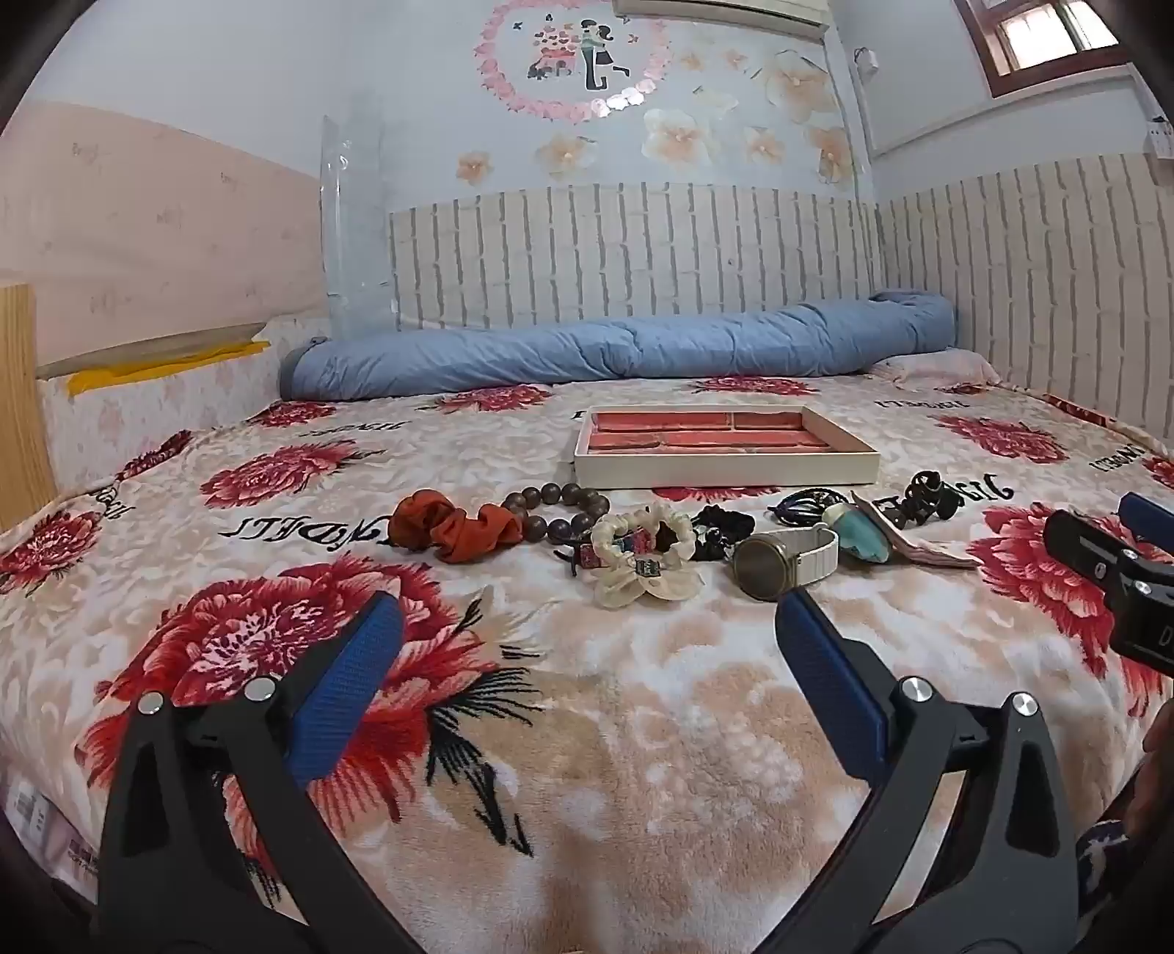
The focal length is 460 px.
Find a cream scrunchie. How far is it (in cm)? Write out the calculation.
Location: (674, 581)
Edges: (599, 558), (695, 547)
Span in pixels = √((695 - 599)² + (558 - 547)²) = 97 px
True span ≈ 5.9 cm
Distance from the camera = focal length · true span / span in pixels = 460 · 5.9 / 97 = 28.0 cm
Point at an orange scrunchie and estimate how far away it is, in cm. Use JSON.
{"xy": [425, 518], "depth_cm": 30.5}
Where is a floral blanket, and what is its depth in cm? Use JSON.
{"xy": [556, 773], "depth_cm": 14.5}
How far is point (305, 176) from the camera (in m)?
1.08
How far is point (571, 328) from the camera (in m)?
1.13
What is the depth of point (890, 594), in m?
0.22
